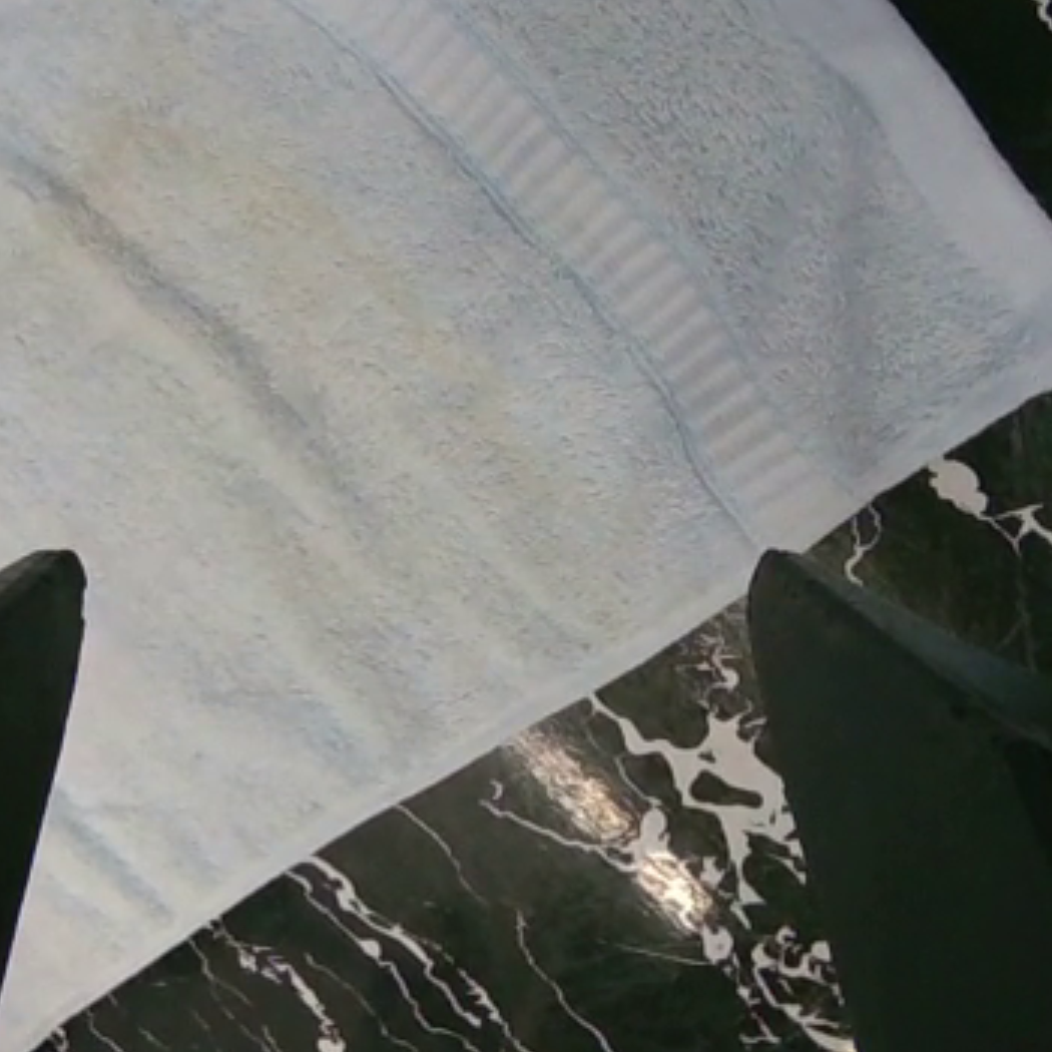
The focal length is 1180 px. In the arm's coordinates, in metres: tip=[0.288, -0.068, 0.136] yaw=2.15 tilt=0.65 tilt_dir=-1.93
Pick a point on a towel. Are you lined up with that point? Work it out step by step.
Towel: pixel (305, 157)
Spot straight below the gripper: (654, 329)
Gap right in the image: about -0.084 m
Gap up in the image: about 0.032 m
Image right, in the arm's axes = (cos(yaw), sin(yaw)) = (cos(2.15), sin(2.15)) = (-0.547, 0.837)
Image up, in the arm's axes = (-sin(yaw), cos(yaw)) = (-0.837, -0.547)
Move = gap right * image right + gap up * image up = -0.084 * (-0.547, 0.837) + 0.032 * (-0.837, -0.547) = (0.019, -0.088) m
Goal = tip + move = (0.288, -0.068) + (0.019, -0.088) = (0.307, -0.156) m
Length of the move = sqrt(0.019^2 + (-0.088)^2) = 0.090 m
Lined up (within 0.02 m)? 0.090 >= 0.02, so no
